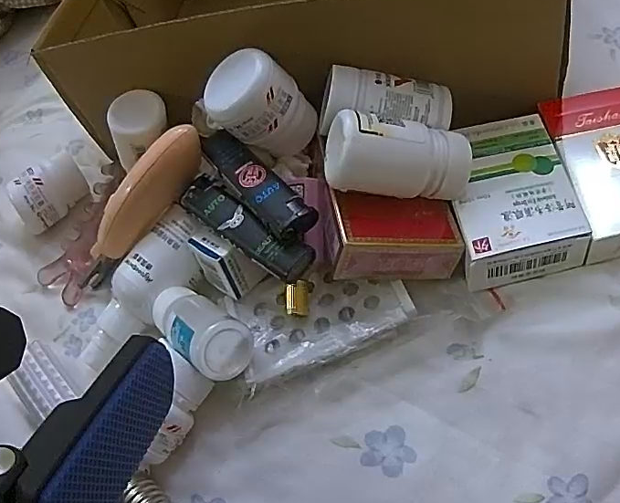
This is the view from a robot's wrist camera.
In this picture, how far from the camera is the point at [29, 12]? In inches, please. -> about 20.4 inches
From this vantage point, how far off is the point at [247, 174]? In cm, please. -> about 25.0 centimeters
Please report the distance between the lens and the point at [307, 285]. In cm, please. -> about 25.4 centimeters
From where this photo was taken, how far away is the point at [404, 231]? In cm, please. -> about 23.5 centimeters
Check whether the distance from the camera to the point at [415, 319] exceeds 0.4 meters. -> no
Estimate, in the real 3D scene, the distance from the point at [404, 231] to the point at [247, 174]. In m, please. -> about 0.074 meters
